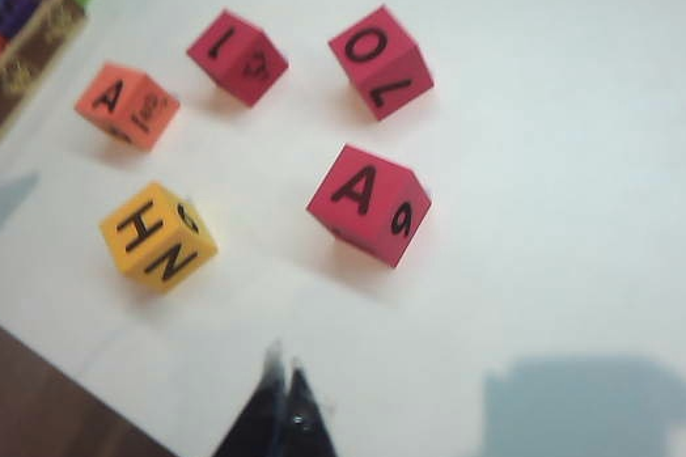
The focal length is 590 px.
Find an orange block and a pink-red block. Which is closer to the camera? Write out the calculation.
Orange block: at (123, 102), depth ~ 47.5 cm
Pink-red block: at (371, 201), depth ~ 35.0 cm
Compare the depths: 35.0 < 47.5
Closer to the camera: pink-red block
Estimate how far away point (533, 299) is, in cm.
34.0
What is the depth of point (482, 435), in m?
0.316
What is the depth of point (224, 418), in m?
0.370
